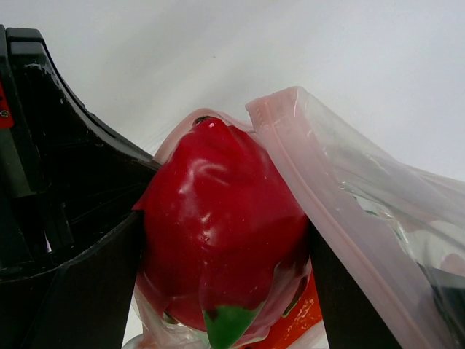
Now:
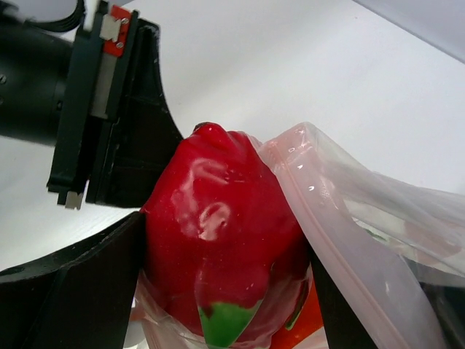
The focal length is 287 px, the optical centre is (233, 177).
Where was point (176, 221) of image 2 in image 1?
moved
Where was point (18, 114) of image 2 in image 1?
moved
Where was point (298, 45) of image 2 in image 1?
out of view
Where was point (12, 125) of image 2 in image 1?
moved
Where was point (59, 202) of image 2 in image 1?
moved
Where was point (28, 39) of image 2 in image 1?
moved
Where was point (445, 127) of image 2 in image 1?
out of view
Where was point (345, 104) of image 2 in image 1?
[452, 52]
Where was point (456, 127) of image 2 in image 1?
out of view
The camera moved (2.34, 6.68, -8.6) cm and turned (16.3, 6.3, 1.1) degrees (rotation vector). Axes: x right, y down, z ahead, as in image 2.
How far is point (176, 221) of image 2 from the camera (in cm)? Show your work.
In image 1: it moved, so can't triangulate
Depth ≈ 11.5 cm
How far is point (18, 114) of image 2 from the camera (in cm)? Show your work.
In image 1: it moved, so can't triangulate
Depth ≈ 12.8 cm
